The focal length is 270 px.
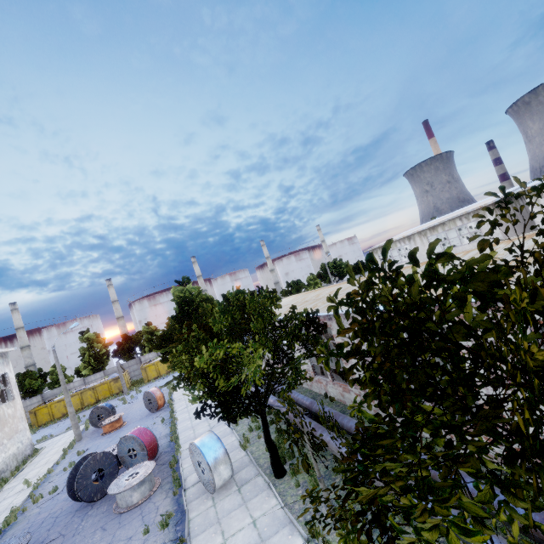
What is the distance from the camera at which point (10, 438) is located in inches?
902

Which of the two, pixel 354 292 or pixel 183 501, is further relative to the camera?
pixel 183 501

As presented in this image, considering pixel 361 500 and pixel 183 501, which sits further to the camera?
pixel 183 501

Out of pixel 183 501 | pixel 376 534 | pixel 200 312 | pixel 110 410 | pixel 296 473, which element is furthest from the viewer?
pixel 110 410

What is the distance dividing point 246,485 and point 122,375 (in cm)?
3516

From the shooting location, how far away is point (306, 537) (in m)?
7.62

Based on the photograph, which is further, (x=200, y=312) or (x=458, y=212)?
(x=458, y=212)

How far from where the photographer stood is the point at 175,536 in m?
9.41

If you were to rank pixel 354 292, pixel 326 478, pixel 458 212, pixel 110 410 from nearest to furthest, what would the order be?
pixel 354 292 < pixel 326 478 < pixel 110 410 < pixel 458 212

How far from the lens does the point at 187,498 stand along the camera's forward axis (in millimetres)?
11328

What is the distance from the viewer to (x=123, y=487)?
12.2 m

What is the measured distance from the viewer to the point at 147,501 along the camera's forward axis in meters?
12.1

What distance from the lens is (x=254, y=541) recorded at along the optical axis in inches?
324

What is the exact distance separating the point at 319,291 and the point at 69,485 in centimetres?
1931

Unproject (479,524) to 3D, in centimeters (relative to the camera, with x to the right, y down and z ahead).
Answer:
(116, 141, 152)

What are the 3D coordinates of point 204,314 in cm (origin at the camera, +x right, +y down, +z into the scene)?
(-533, 338, 2144)

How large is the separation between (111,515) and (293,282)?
182ft

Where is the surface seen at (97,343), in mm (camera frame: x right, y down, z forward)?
(-31507, 12956, 49062)

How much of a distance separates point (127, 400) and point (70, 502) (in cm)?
2191

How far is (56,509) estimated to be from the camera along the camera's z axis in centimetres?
1409

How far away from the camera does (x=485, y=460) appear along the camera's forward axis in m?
1.52

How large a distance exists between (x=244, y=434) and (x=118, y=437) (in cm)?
1431

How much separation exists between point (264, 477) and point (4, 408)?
26175 mm
